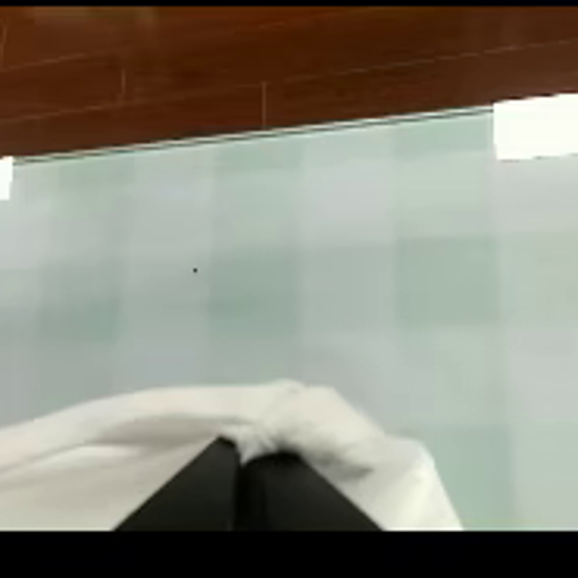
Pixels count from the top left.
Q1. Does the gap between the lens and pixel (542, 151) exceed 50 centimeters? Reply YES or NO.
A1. NO.

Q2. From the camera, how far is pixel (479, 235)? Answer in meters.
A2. 0.295 meters.

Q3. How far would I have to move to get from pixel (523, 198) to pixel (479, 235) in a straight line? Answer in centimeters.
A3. 2.4 centimeters.

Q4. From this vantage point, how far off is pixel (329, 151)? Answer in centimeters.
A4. 32.2 centimeters.

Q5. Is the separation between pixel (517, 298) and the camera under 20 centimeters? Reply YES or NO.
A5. NO.

